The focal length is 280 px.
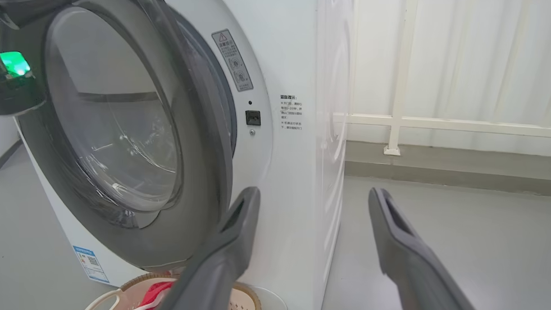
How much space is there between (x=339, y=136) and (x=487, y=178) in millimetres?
922

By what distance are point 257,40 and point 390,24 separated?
3.001ft

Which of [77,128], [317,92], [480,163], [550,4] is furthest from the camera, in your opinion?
[480,163]

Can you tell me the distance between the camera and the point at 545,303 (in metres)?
0.559

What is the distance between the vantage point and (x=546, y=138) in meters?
1.038

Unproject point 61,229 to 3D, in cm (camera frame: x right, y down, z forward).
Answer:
(-71.0, 24.9, 97.5)

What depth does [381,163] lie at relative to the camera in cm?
112.2

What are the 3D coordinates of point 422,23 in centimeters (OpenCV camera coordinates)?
(56.8, -51.1, 100.4)

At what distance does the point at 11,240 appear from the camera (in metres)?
0.950

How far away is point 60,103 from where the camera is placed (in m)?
0.486

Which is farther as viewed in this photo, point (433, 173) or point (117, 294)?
point (433, 173)

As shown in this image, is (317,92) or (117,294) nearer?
(317,92)

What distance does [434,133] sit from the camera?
120.4 cm

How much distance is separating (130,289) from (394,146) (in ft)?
3.366

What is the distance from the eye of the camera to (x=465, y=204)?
0.964 m

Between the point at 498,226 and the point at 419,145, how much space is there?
1.639 ft

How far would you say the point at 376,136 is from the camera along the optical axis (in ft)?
4.079

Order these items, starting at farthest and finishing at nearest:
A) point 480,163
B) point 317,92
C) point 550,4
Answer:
point 480,163, point 550,4, point 317,92

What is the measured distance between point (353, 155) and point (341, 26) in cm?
78.6

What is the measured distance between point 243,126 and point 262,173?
7.7 centimetres

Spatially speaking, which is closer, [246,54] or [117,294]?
[246,54]

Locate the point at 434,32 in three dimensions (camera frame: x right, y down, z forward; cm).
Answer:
(61.6, -47.7, 100.4)

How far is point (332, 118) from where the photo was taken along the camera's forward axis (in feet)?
1.551
